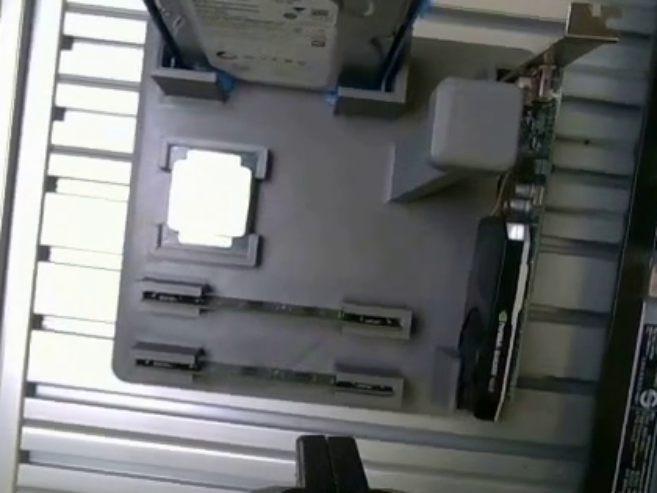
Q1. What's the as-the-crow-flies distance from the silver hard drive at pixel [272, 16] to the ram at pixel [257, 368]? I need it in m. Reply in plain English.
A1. The actual distance between the silver hard drive at pixel [272, 16] and the ram at pixel [257, 368] is close to 0.184 m.

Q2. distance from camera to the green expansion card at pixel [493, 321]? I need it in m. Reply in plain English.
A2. The image puts the green expansion card at pixel [493, 321] at a depth of 0.275 m.

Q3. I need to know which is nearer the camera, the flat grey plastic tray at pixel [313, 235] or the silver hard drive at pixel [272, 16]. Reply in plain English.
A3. Of the silver hard drive at pixel [272, 16] and the flat grey plastic tray at pixel [313, 235], the one nearer the lens is the silver hard drive.

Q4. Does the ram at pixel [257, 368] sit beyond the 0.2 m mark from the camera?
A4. yep

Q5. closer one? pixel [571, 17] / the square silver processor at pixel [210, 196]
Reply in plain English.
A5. Comparing pixel [571, 17] and the square silver processor at pixel [210, 196], the smaller distance from the camera belongs to pixel [571, 17].

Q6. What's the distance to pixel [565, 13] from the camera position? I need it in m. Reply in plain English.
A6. Pixel [565, 13] lies at roughly 0.358 m from the camera.

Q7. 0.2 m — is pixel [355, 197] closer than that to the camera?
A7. nope

